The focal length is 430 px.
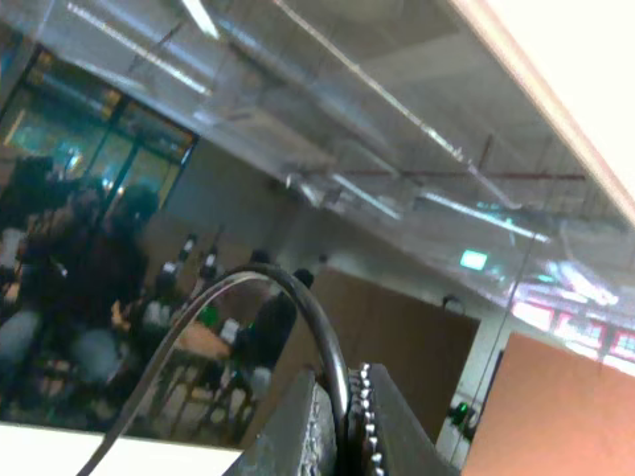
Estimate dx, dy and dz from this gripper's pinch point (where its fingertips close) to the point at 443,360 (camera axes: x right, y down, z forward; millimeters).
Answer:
(296, 257, 907)

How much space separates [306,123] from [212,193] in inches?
7.84

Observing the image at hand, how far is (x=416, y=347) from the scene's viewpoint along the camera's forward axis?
94.8cm

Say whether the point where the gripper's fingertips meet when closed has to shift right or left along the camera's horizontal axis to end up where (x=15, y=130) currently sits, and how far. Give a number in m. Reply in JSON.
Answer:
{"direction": "left", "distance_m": 0.350}

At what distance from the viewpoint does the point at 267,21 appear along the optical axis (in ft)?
2.004

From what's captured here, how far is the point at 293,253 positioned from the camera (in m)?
0.740

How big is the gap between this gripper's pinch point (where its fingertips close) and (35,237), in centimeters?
55.6

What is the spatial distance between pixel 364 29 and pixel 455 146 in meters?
0.359

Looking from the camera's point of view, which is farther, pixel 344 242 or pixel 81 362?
pixel 344 242

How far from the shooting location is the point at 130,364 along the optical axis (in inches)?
23.97

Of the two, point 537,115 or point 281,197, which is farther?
point 537,115

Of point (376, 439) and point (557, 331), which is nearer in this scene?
point (376, 439)

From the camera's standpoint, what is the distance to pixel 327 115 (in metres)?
0.741

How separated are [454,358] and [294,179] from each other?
0.617 meters

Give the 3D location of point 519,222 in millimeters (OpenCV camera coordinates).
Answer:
(532, -40, 1099)

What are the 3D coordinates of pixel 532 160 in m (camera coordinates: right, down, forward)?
(0.476, -0.172, 0.922)

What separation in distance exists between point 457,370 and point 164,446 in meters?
0.689

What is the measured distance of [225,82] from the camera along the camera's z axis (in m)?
0.634

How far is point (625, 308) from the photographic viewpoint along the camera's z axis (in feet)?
5.020

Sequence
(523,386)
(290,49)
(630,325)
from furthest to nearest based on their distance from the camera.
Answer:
(630,325) > (523,386) > (290,49)

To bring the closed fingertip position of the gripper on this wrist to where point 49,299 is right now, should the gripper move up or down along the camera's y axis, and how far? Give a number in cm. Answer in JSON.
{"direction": "down", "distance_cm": 4.2}

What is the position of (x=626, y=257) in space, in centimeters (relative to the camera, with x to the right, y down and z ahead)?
(106.8, 6.6, 141.2)

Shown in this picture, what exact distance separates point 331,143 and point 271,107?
127 mm

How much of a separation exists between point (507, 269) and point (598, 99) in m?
0.481

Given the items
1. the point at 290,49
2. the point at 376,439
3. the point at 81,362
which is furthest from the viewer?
the point at 290,49

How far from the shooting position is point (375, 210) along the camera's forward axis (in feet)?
2.732

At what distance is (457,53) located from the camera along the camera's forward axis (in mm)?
653
